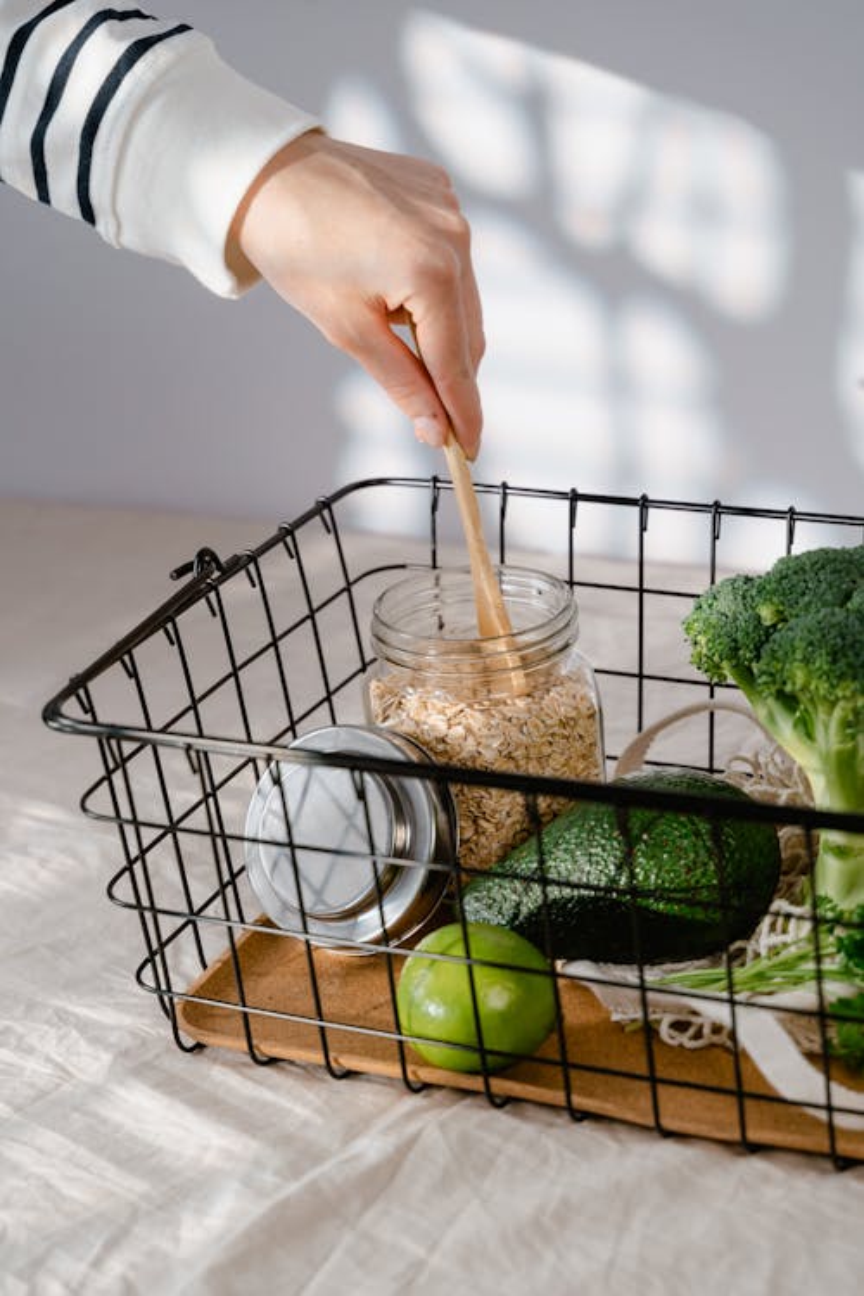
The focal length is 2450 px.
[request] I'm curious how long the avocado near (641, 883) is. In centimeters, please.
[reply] 11.3 cm
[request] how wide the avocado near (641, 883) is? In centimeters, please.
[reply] 6.4 cm
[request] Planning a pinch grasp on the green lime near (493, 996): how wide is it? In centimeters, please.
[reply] 5.3 cm
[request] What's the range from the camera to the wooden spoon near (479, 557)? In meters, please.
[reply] 0.908 m
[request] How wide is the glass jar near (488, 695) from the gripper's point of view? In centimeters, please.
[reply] 10.2 cm
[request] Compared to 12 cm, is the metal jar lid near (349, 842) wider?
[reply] no
